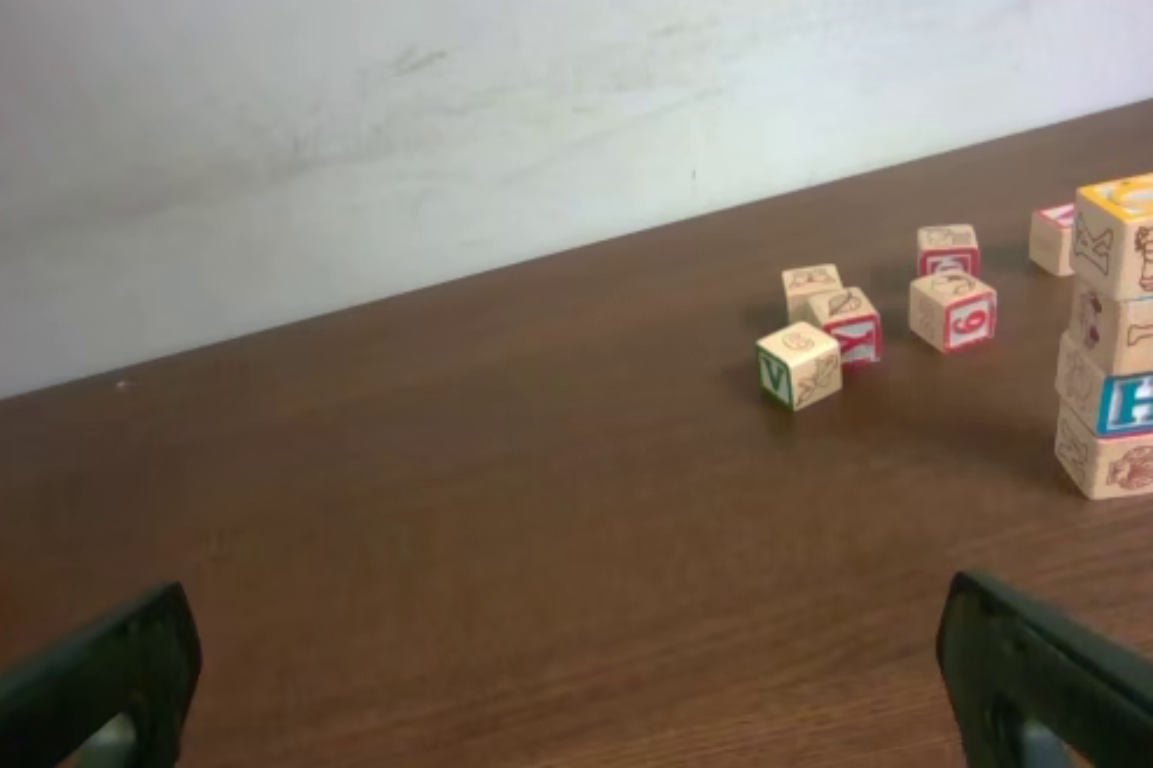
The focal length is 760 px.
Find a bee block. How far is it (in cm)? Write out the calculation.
Pixel: (797, 348)
Opposite edges: (762, 384), (837, 346)
Size in pixels = √((837 − 762)² + (384 − 346)²) = 84 px
Real size ≈ 4.2 cm
Distance from the camera = focal length × real size / size in pixels = 760 × 4.2 / 84 = 38.0 cm
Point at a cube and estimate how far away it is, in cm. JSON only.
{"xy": [1149, 218], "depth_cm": 23.6}
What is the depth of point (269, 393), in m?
0.54
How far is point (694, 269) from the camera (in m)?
0.55
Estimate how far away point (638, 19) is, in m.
0.55
